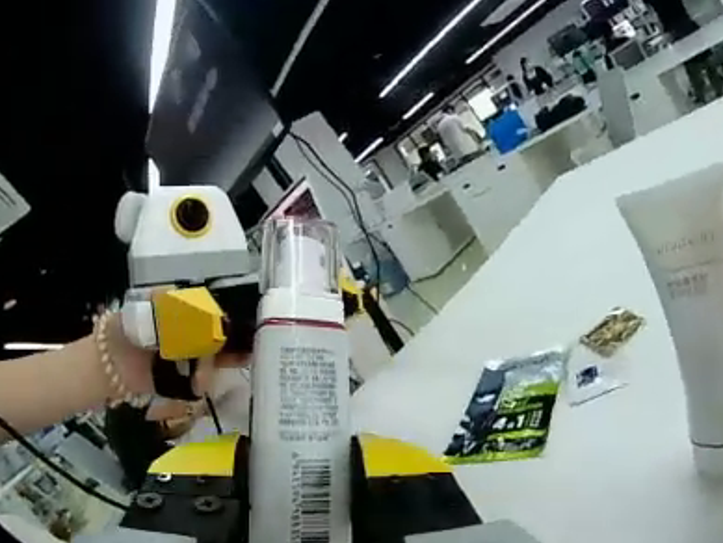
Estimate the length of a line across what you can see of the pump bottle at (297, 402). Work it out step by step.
True span ~ 2.8 cm
Opposite edges: (251, 402), (350, 402)
Span in the image = 350 - 251 = 99 px
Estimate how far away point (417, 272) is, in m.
3.83
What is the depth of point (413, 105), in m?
5.50
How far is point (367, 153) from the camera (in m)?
5.78
